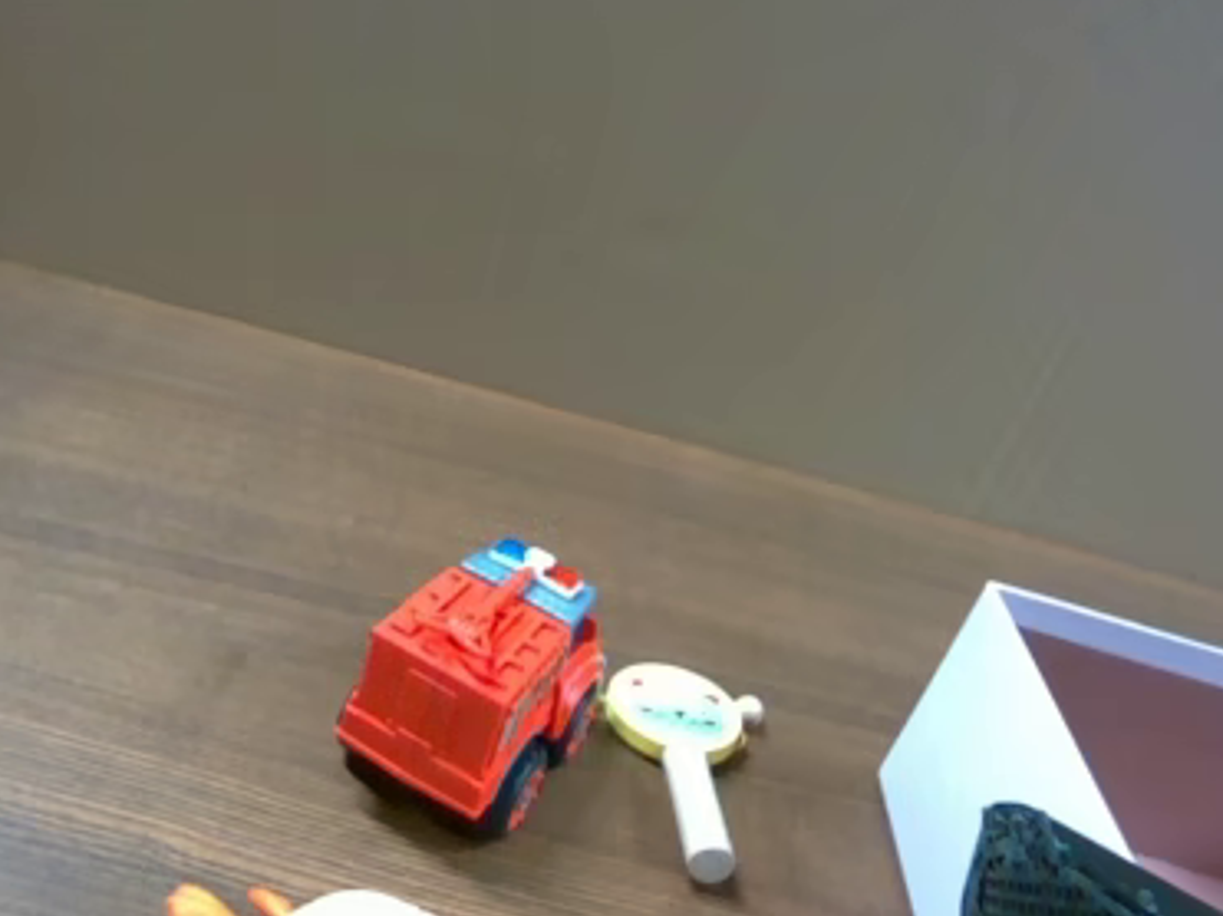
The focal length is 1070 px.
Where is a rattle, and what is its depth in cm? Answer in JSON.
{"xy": [674, 716], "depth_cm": 38.9}
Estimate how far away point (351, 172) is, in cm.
58.2
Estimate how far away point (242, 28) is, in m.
0.554
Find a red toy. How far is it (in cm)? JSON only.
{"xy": [469, 706], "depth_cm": 29.7}
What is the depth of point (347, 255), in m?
0.604
